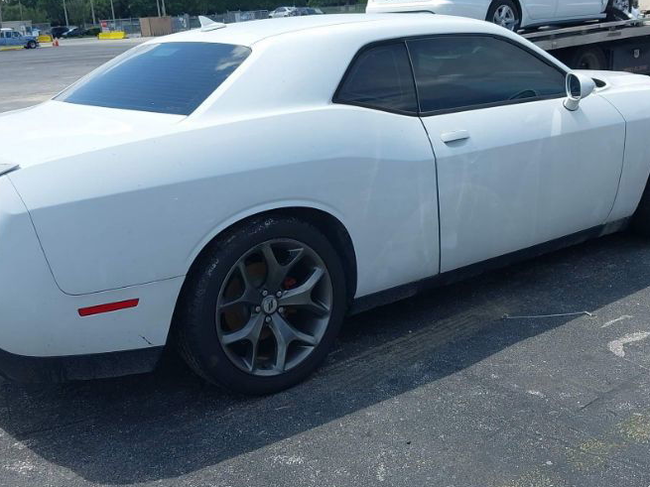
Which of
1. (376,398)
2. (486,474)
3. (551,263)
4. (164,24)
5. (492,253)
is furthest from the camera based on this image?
(164,24)

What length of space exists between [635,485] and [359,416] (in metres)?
1.08

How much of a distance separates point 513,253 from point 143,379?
2.00 metres

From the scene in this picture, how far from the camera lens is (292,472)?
3055 millimetres

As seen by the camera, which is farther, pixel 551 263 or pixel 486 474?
pixel 551 263

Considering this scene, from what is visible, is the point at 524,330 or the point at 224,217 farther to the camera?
the point at 524,330

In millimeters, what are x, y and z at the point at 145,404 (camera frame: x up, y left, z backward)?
(-692, 773, -3657)

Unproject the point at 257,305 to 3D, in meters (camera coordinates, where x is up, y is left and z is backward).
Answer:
(-0.26, 0.28, -3.54)

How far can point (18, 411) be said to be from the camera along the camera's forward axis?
3.65 metres

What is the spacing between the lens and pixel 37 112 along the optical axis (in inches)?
162

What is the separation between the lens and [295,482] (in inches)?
118

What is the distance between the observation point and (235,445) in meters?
3.25

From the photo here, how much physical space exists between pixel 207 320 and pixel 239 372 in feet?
0.99

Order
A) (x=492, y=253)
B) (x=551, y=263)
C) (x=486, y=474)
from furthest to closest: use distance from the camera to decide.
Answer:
1. (x=551, y=263)
2. (x=492, y=253)
3. (x=486, y=474)

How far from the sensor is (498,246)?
4345mm

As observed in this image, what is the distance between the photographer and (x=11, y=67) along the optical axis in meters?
32.8

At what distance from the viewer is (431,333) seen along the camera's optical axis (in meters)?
4.22

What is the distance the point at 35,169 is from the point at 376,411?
1.63 metres

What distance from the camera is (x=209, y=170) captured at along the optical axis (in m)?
3.28

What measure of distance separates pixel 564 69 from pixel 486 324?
1527mm

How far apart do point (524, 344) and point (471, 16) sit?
639 centimetres

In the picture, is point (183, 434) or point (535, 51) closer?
point (183, 434)

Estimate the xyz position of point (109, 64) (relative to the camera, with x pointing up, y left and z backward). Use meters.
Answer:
(0.96, 1.16, -4.56)
